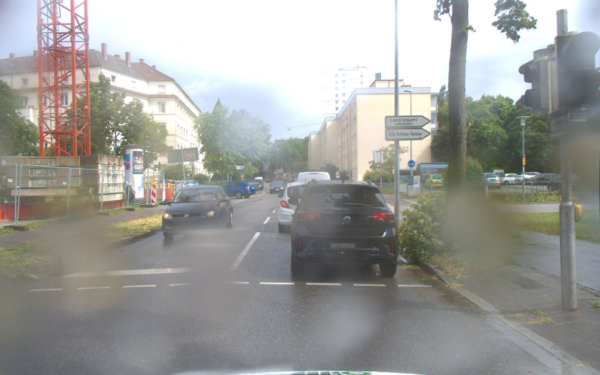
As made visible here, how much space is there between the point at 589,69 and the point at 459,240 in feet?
15.0

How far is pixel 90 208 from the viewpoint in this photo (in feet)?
88.3

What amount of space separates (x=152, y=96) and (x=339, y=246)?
243 feet

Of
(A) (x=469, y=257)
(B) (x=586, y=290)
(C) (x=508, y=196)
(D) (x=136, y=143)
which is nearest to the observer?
(B) (x=586, y=290)

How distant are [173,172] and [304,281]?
57165mm

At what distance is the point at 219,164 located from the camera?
64.5m

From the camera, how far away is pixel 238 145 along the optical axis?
64.4 metres

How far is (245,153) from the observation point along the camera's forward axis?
2643 inches

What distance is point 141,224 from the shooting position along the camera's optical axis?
17255 mm

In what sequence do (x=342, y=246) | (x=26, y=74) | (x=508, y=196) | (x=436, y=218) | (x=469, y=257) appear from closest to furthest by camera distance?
1. (x=342, y=246)
2. (x=469, y=257)
3. (x=436, y=218)
4. (x=508, y=196)
5. (x=26, y=74)

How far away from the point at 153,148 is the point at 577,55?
47772 mm

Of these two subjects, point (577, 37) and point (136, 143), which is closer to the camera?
point (577, 37)

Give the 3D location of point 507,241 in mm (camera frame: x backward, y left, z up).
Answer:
(-11134, -4464, -1206)

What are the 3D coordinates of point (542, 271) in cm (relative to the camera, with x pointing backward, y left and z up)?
(-772, -363, -126)

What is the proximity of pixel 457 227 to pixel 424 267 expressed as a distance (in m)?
0.94

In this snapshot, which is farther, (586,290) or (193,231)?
(193,231)

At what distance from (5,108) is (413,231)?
43.9 m

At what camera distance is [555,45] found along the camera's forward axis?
19.1 feet

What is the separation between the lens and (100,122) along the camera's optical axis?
37.1 metres

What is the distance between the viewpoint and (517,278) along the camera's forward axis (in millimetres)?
7338

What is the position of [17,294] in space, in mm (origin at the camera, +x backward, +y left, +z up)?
(-7482, 4264, -1560)

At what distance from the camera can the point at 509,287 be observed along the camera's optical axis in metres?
6.98

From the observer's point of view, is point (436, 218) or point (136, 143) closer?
point (436, 218)
